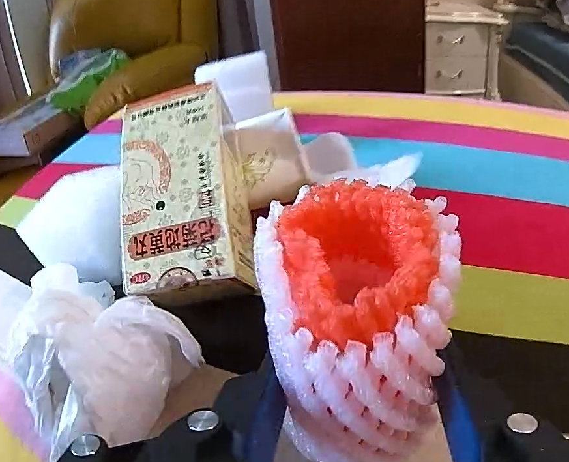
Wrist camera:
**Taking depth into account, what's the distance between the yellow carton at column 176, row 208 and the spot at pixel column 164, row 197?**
0.8 cm

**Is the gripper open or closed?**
Open, with its fingers apart

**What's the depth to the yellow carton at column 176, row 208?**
16.4 cm

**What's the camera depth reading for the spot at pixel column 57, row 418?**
11.6 cm

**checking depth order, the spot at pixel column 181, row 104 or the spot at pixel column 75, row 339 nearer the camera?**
the spot at pixel column 75, row 339

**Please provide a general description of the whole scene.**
A surface with colourful stripes holds a foam netting sleeve that is white outside and orange-red inside, a cream box printed with Chinese characters, and several white items, including a crumpled piece of thin plastic or paper. Dark gripper fingers with silver screws are visible at the bottom edge. In the background there are a brownish-yellow leather seat and a pale piece of furniture with drawers.

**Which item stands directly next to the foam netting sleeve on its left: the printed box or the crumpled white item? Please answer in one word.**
Box

